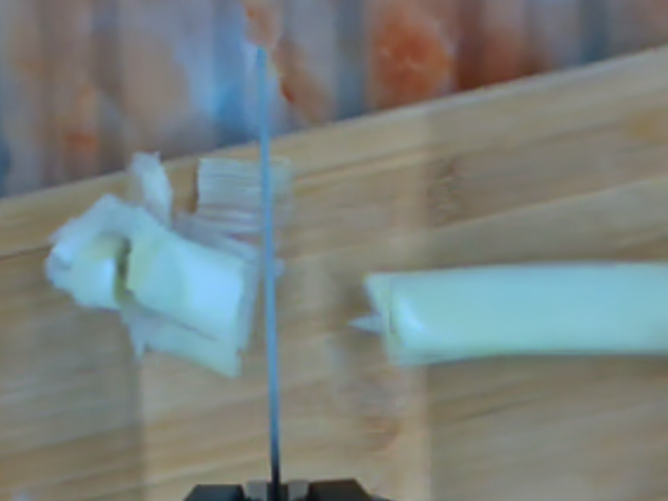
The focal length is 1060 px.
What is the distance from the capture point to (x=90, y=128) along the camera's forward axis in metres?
0.346

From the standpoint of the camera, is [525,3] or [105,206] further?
[525,3]

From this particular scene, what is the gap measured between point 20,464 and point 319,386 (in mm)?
98

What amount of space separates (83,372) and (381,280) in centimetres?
9.8

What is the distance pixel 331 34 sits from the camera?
34.7 centimetres

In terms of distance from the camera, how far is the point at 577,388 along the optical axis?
13.51 inches

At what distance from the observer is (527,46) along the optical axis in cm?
35.1

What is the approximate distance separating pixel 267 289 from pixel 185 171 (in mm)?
45

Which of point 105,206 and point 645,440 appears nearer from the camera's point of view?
point 105,206

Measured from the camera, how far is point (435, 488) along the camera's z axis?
344mm

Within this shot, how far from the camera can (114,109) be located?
34.6 centimetres

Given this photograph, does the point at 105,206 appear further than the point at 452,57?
No

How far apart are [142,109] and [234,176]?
42 millimetres

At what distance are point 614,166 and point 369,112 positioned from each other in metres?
0.079

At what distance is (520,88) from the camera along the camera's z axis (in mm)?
336

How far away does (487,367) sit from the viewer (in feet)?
1.119

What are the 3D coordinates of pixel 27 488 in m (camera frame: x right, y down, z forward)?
(-0.097, 0.075, 0.337)

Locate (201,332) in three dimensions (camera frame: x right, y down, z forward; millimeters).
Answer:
(-40, 25, 322)

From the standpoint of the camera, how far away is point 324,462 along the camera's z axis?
340 millimetres

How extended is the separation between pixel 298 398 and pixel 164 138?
0.312 ft

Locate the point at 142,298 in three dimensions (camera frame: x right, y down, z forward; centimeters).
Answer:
(-5.7, 1.5, 31.7)
